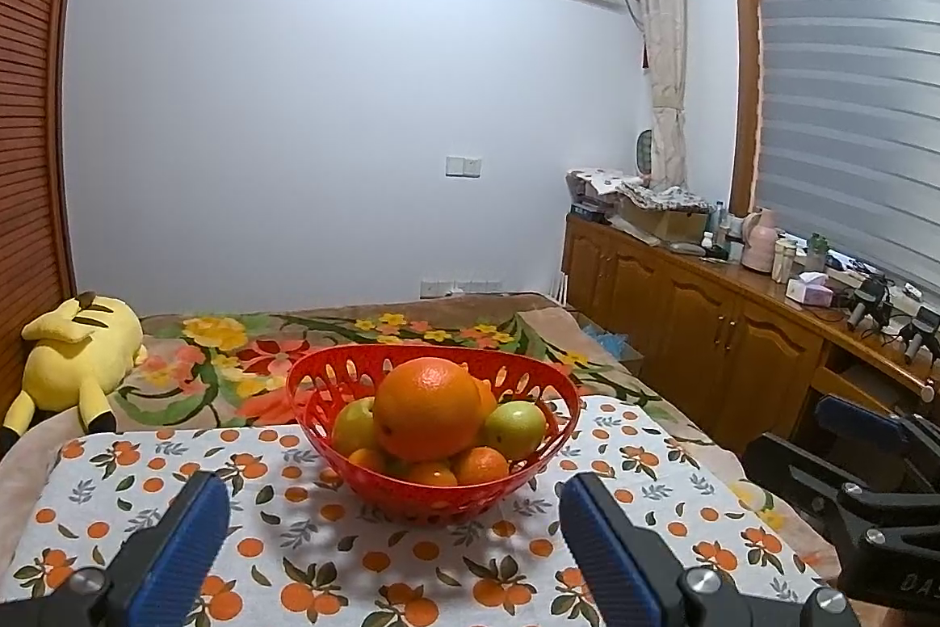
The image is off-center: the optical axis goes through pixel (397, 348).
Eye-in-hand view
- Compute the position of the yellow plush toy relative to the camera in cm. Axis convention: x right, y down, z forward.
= [-66.8, -1.4, 94.7]
